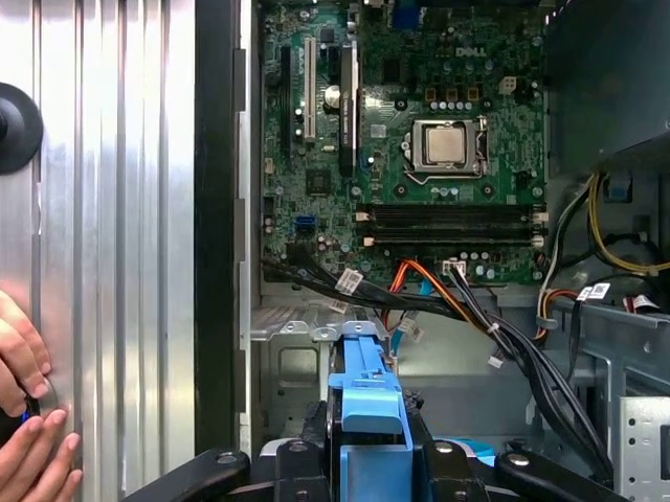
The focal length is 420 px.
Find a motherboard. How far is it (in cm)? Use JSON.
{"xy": [403, 112], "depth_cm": 35.8}
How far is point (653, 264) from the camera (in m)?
0.363
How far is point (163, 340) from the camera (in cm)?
37.9
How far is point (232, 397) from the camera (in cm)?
20.4
